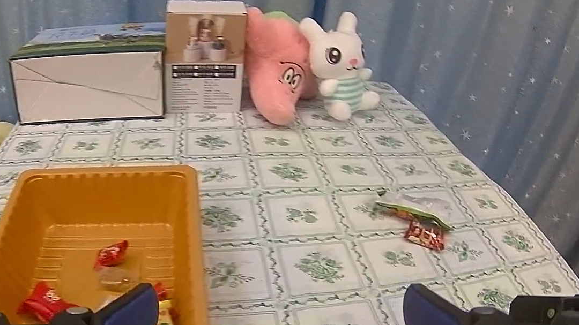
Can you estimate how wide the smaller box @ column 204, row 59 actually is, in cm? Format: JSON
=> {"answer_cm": 13.0}
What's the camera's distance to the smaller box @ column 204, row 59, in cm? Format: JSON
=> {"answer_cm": 63.8}
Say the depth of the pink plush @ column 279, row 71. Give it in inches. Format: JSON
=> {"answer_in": 26.9}
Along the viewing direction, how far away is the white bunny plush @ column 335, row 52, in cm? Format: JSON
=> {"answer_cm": 66.1}
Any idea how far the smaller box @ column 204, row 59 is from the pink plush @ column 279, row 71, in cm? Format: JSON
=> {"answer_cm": 13.3}
